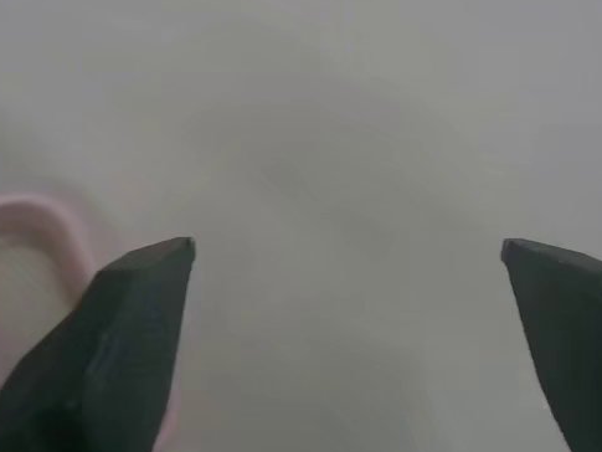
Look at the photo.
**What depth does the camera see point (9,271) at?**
12.9 cm

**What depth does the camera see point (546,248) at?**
8.8 cm

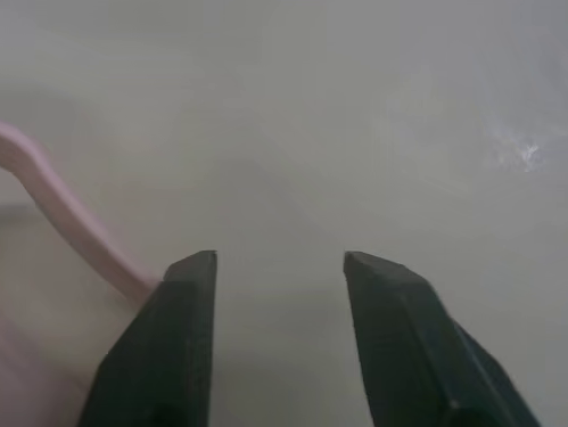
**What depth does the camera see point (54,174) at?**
10.1 cm

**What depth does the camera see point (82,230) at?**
9.5 cm

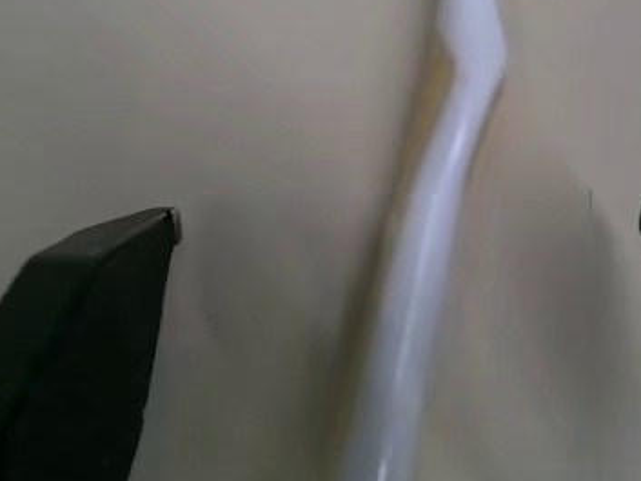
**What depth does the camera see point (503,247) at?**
10.9 cm

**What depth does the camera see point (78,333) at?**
7.0 cm

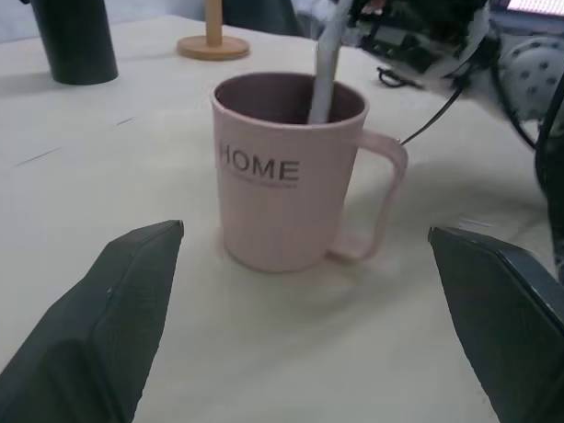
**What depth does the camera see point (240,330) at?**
17.6 cm

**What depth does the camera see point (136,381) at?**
6.9 cm

